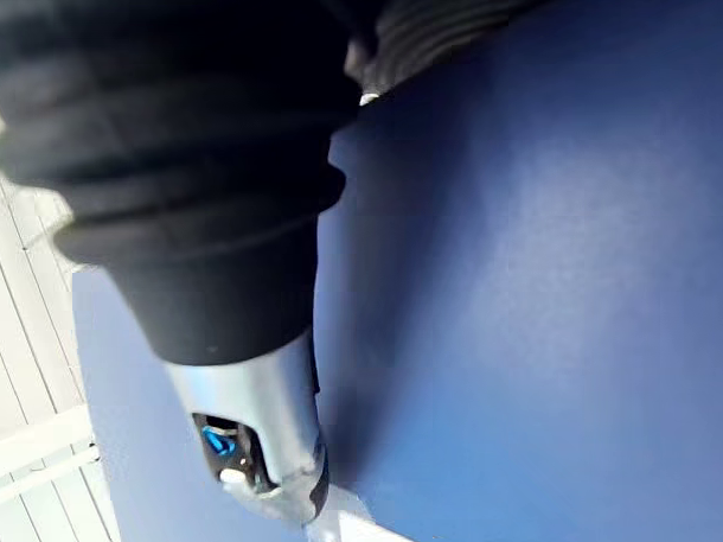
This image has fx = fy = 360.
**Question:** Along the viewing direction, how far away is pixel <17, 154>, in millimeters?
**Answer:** 58 millimeters

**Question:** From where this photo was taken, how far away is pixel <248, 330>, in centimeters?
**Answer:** 7.9 centimeters

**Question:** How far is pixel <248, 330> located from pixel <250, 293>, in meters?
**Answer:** 0.010 meters

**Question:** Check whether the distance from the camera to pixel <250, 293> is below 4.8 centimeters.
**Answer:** no

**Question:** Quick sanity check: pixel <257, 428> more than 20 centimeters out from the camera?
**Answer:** no

